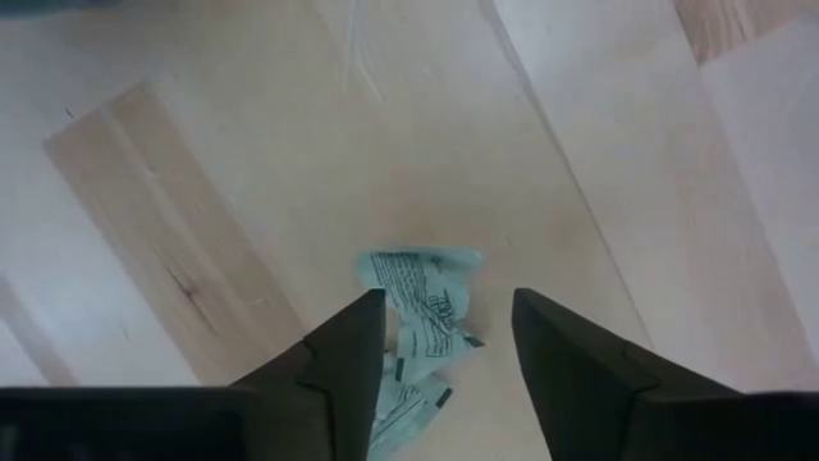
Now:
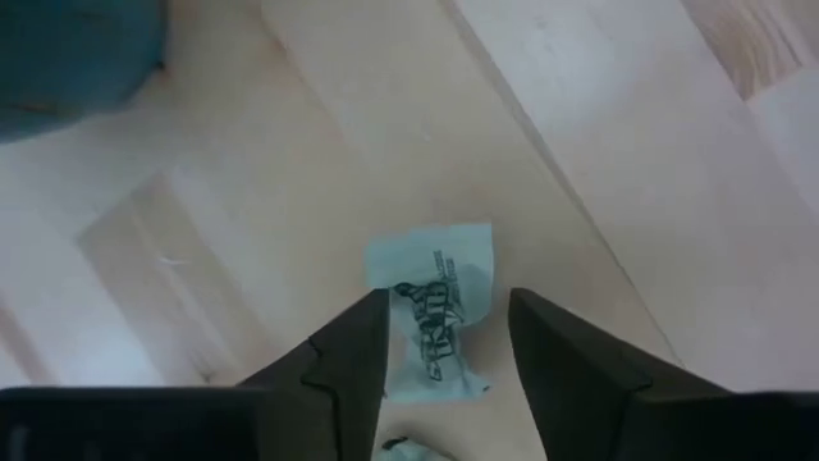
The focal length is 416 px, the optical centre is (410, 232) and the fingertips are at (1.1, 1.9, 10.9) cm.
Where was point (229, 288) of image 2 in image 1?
[218, 205]
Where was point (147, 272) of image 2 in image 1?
[128, 182]
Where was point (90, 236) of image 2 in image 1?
[61, 141]
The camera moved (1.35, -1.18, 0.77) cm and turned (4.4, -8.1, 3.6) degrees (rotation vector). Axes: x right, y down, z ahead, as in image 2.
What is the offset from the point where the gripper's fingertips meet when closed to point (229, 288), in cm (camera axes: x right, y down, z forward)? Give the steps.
Same point in image 1: (218, 205)
Lens distortion: small
With the camera's turn undone = (218, 205) rotated by (-4.4, 8.1, -3.6) degrees = (285, 247)
Disparity in x = 285 - 229 = 56 px
Pixels from centre = 285 - 410 = -125 px
Depth = (focal length * move right - pixels from centre * move ahead) / disparity = (416 * 1.35 - (-125) * 0.77) / 56 = (561.6 - (-96.25)) / 56 = 657.85 / 56 = 11.7 cm
Right of the camera = (x - centre x) * depth / focal length = (229 - 410) * 11.7 / 416 = -5.1 cm
Down from the camera = (y - centre y) * depth / focal length = (288 - 232) * 11.7 / 416 = 1.6 cm
Offset = (right, down, depth) - fingertips = (-5.1, 1.6, 11.7) - (1.1, 1.9, 10.9) = (-6.2, -0.3, 0.8) cm
Is that point where the fingertips would close? no
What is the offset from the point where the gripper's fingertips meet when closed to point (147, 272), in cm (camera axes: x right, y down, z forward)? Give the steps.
Same point in image 1: (128, 182)
Lens distortion: small
With the camera's turn undone = (128, 182) rotated by (-4.4, 8.1, -3.6) degrees = (206, 231)
Disparity in x = 206 - 147 = 59 px
Pixels from centre = 206 - 410 = -204 px
Depth = (focal length * move right - pixels from centre * move ahead) / disparity = (416 * 1.35 - (-204) * 0.77) / 59 = (561.6 - (-157.08)) / 59 = 718.68 / 59 = 12.2 cm
Right of the camera = (x - centre x) * depth / focal length = (147 - 410) * 12.2 / 416 = -7.7 cm
Down from the camera = (y - centre y) * depth / focal length = (272 - 232) * 12.2 / 416 = 1.2 cm
Offset = (right, down, depth) - fingertips = (-7.7, 1.2, 12.2) - (1.1, 1.9, 10.9) = (-8.8, -0.7, 1.3) cm
Is that point where the fingertips would close? no
